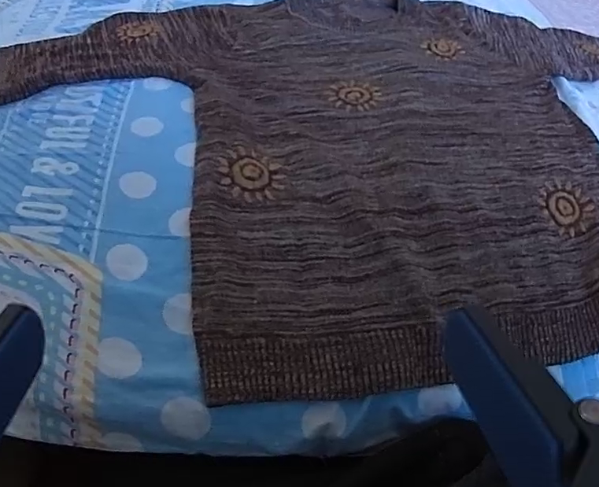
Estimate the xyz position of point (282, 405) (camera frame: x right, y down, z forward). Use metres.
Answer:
(-0.009, 0.101, 0.288)

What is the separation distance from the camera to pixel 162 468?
28.5 cm

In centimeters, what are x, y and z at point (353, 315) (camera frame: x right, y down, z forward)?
(3.6, 4.7, 31.4)

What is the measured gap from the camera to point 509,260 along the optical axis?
34.2cm

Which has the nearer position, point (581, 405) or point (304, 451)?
point (581, 405)

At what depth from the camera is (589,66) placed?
509 millimetres

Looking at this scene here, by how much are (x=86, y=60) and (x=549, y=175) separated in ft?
1.607

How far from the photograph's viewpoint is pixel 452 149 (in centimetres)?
40.0

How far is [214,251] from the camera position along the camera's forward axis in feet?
1.074

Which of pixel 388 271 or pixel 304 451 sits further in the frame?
pixel 388 271

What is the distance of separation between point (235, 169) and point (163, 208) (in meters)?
0.065

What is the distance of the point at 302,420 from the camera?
288mm

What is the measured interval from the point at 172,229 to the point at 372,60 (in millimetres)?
288

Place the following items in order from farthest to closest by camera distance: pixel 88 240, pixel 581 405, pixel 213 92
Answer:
pixel 213 92
pixel 88 240
pixel 581 405

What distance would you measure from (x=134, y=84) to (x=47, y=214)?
0.181m

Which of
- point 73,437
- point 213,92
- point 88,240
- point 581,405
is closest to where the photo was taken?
point 581,405

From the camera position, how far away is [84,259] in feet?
1.041

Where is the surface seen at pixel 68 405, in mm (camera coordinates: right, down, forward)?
(-141, 108, 269)

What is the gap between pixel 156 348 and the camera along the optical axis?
0.293m

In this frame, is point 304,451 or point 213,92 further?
point 213,92

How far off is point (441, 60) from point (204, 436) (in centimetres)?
43.7

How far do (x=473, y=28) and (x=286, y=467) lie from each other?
0.534 meters

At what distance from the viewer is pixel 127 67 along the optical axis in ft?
1.473
